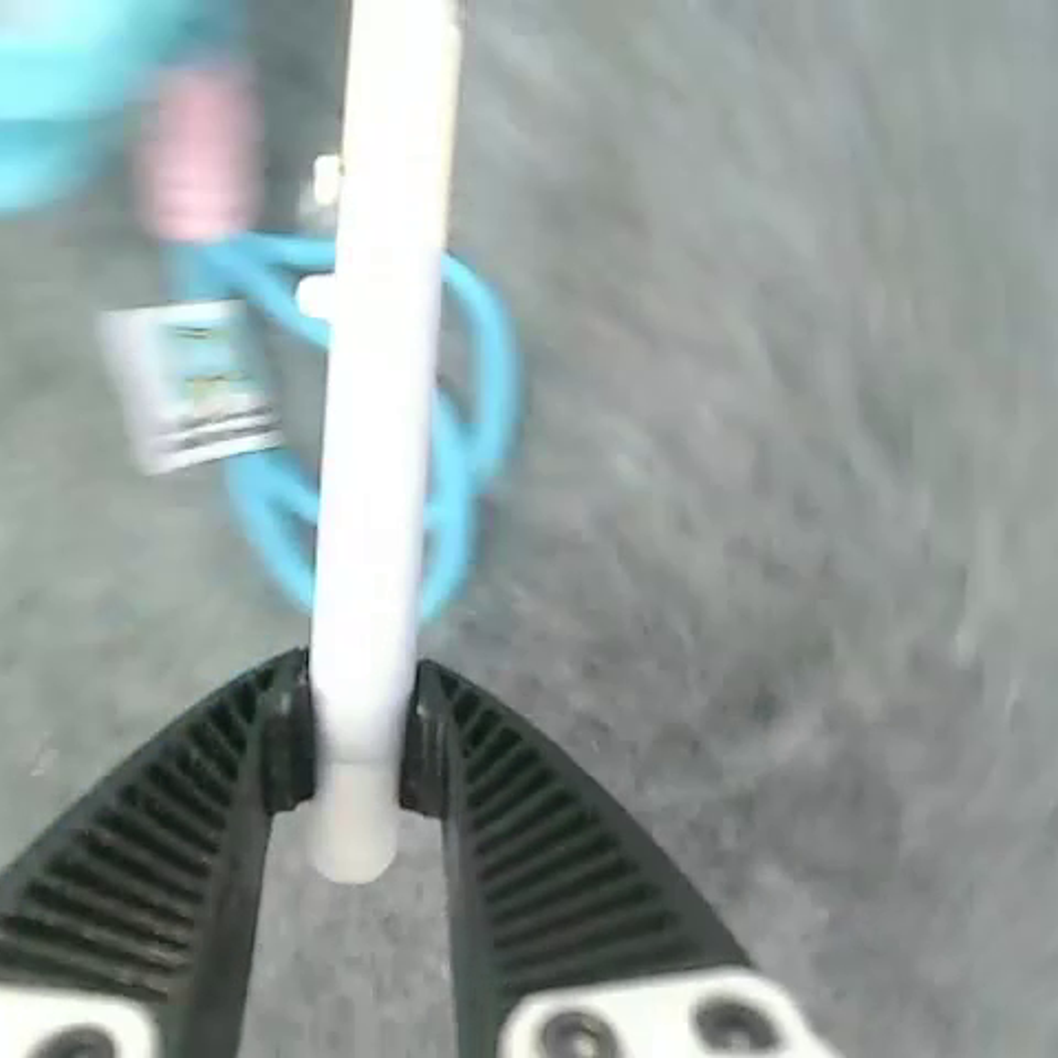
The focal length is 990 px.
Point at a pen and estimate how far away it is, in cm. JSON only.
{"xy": [386, 331], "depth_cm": 11.8}
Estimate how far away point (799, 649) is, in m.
0.220
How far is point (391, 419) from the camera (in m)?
0.120
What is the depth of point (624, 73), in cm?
21.7
